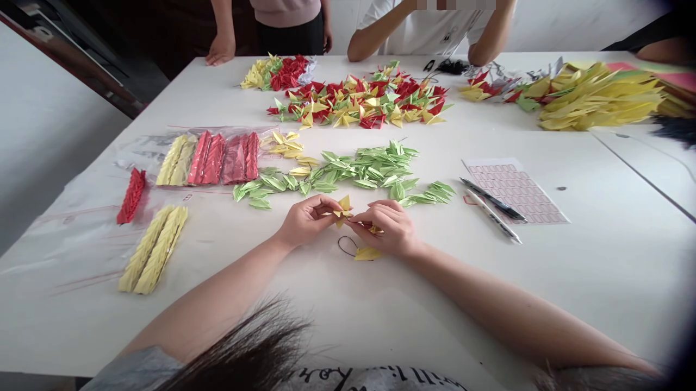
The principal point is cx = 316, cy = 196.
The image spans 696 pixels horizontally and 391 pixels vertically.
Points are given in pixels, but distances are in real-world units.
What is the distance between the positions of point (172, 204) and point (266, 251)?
0.24m

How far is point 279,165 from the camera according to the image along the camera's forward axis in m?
0.37

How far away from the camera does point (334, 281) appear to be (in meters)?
0.27

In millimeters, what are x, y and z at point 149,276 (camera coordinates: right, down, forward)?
(-266, 169, 274)

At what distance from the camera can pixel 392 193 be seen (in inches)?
13.17

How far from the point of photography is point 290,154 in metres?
0.40

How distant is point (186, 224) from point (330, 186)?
293 millimetres

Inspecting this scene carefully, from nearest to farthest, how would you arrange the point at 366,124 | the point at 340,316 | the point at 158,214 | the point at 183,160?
the point at 340,316
the point at 158,214
the point at 183,160
the point at 366,124

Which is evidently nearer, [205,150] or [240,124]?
[205,150]

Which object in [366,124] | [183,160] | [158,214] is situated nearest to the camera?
[158,214]

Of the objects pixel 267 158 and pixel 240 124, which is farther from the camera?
pixel 240 124

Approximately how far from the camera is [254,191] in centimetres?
35.0

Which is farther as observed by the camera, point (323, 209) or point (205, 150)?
point (205, 150)

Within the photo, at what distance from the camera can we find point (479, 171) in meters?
0.38

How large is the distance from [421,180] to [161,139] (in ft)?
2.01

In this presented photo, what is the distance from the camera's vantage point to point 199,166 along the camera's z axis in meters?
0.36

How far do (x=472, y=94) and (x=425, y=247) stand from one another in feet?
2.13

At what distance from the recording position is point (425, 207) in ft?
1.10

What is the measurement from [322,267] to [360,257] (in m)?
0.07

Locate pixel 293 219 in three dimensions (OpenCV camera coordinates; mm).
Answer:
(-33, 46, 258)

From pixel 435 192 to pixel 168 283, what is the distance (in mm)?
516

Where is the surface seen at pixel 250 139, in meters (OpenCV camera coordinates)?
(-0.149, -0.175, 0.396)

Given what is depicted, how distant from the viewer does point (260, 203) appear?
1.083 ft
